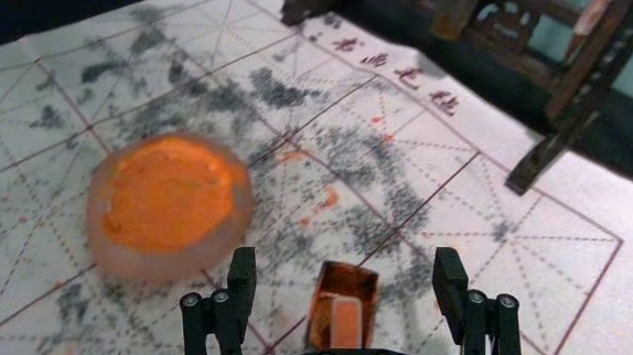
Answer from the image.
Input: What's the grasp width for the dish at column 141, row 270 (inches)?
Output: 3.6 in
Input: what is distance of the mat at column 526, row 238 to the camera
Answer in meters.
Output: 0.262 m
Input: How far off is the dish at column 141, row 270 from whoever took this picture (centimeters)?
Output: 22.0 cm
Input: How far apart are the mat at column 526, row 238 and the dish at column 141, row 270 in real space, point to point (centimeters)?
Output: 22.0 cm
